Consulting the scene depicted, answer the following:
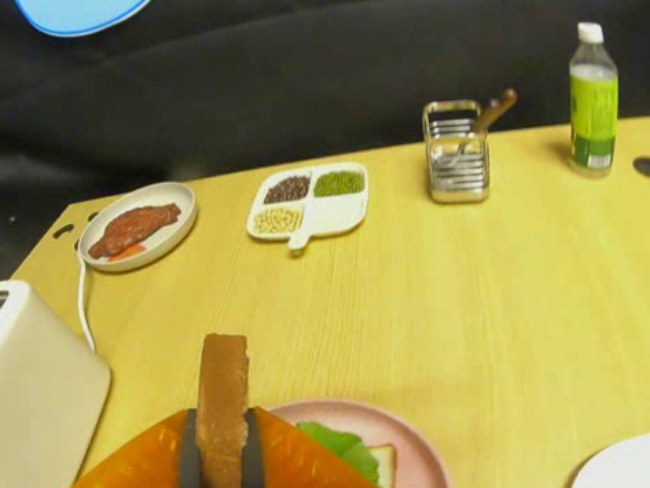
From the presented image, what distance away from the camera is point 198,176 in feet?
2.525

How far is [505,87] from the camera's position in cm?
63.0

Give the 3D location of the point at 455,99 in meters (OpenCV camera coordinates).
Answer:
(0.213, -0.252, 0.652)

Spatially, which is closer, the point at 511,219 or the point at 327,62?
the point at 511,219

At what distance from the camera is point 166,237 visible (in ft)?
1.754

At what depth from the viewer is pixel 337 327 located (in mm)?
403

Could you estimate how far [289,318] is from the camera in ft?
1.381

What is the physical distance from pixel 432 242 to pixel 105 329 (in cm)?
36.9

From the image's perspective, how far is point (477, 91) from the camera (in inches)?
25.17

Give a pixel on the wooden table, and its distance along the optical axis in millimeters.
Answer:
[546,303], 375 millimeters

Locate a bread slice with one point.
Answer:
[384, 468]

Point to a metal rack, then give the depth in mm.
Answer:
(456,153), 509 mm

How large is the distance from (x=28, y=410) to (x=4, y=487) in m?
0.072

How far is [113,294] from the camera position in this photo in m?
0.489

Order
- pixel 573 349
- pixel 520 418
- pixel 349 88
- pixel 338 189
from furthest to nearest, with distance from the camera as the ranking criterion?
pixel 349 88 → pixel 338 189 → pixel 573 349 → pixel 520 418

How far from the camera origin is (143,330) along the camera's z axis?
0.433m

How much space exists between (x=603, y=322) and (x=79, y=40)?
2.679 feet

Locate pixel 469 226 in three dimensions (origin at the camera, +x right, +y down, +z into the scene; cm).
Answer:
(16.1, -2.2, 48.3)

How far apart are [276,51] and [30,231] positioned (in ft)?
2.271

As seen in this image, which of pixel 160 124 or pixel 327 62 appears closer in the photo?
pixel 327 62

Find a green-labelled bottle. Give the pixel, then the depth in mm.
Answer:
(592, 101), 427 mm
